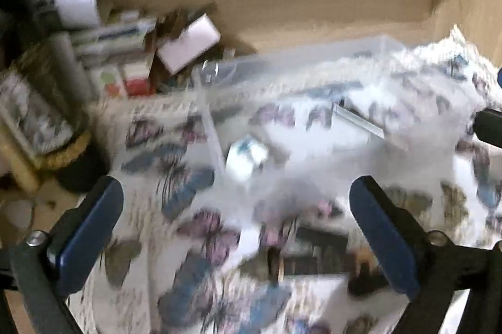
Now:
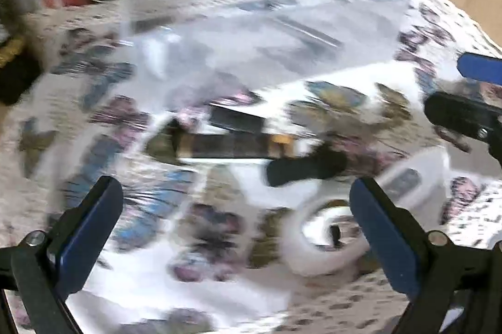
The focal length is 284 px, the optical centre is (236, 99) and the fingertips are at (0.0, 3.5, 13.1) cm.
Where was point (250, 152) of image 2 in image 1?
[335, 268]
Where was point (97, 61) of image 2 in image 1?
[172, 162]
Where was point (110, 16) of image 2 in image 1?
[178, 106]
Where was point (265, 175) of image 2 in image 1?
[347, 287]
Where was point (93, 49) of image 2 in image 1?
[163, 146]
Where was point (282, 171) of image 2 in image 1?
[362, 283]
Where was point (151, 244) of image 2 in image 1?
out of view
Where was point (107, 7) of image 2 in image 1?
[175, 97]
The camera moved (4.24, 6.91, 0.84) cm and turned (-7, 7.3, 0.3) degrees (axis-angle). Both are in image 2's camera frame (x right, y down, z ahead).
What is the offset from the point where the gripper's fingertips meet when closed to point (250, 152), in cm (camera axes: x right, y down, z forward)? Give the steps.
In image 1: (335, 268)
Lens distortion: too large to triangulate
Depth by eye ≈ 18.6 cm
Right of the camera = (x − centre x) × depth ÷ focal length = (250 − 236) × 18.6 ÷ 284 = 0.9 cm
Down from the camera = (y − centre y) × depth ÷ focal length = (152 − 99) × 18.6 ÷ 284 = 3.5 cm
From the fingertips = (right, down, depth) − fingertips = (0.9, 3.5, 18.6) − (0.0, 3.5, 13.1) = (0.9, 0.0, 5.5) cm
Is that point where the fingertips would close? no
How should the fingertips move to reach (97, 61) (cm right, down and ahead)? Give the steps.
In image 1: (172, 162)
Lens distortion: too large to triangulate
Depth by eye ≈ 26.6 cm
Right of the camera ≈ -14.3 cm
Down from the camera ≈ -3.9 cm
From the fingertips = (right, down, depth) − fingertips = (-14.3, -3.9, 26.6) − (0.0, 3.5, 13.1) = (-14.3, -7.4, 13.5) cm
Is that point where the fingertips would close? no
